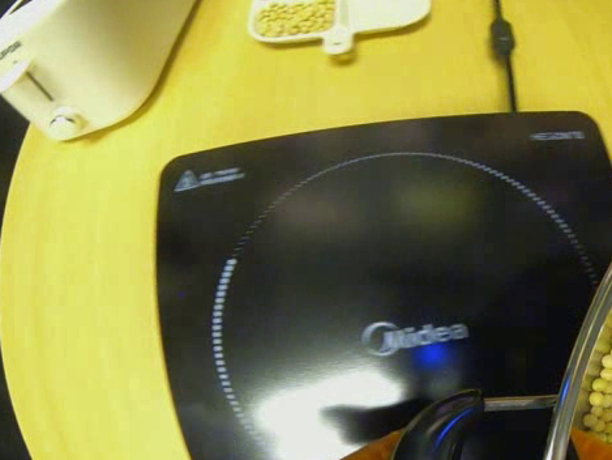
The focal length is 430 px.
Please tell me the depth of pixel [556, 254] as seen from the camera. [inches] 7.4 in
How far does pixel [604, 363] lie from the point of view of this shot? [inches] 5.2 in
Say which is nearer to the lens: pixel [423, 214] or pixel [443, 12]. pixel [423, 214]
